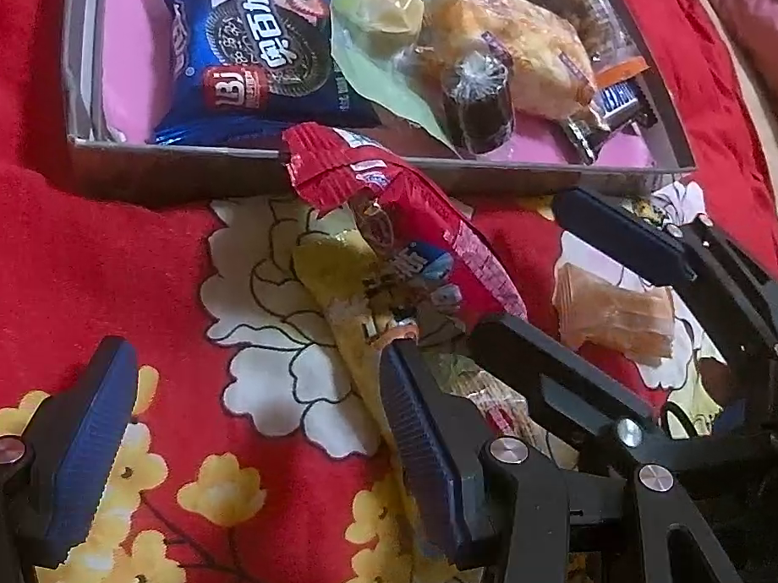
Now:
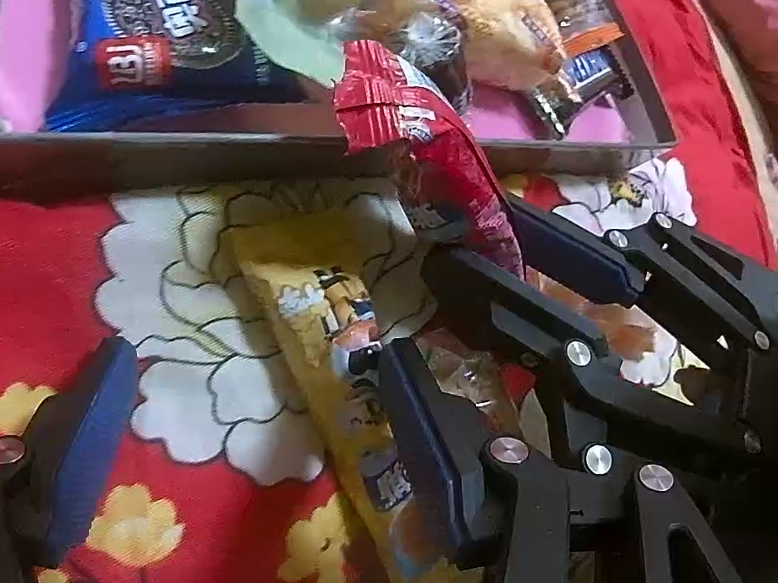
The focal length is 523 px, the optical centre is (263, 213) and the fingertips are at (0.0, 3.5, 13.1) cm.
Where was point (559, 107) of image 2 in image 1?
[590, 135]
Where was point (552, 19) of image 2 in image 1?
[585, 55]
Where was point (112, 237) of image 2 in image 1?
[216, 239]
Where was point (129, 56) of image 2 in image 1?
[233, 82]
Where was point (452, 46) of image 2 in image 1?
[501, 81]
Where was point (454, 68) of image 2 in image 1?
[502, 101]
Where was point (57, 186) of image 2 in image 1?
[170, 192]
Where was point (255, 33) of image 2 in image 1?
[341, 67]
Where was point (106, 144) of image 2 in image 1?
[220, 157]
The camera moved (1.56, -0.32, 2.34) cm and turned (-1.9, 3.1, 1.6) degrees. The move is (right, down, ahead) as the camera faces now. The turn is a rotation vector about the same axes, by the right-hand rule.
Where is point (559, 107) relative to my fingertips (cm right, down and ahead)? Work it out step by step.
Match in image 1: (590, 135)
Lens distortion: too large to triangulate
Depth ≈ 19.9 cm
Right of the camera ≈ 12.9 cm
Down from the camera ≈ -4.6 cm
Offset = (right, down, depth) − fingertips = (12.9, -4.6, 19.9) − (0.0, 3.5, 13.1) = (12.9, -8.1, 6.8) cm
Would the fingertips close on that exact spot? no
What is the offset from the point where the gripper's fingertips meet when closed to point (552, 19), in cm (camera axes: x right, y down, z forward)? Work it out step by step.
Match in image 1: (585, 55)
Lens distortion: large, but it mostly cancels out here
Corrected for the turn = (585, 55) rotated by (1.9, -3.1, -1.6) degrees = (546, 33)
Parallax in y = 33 − 19 = 14 px
Pixels from centre = 33 − 213 = -180 px
Depth = (focal length × move down − pixels from centre × move ahead) / parallax = (523 × (-0.32) − (-180) × 2.34) / 14 = (-167.36 − (-421.2)) / 14 = 253.84 / 14 = 18.1 cm
Right of the camera ≈ 11.9 cm
Down from the camera ≈ -8.0 cm
Offset = (right, down, depth) − fingertips = (11.9, -8.0, 18.1) − (0.0, 3.5, 13.1) = (11.9, -11.5, 5.0) cm
Would the fingertips close on that exact spot? no
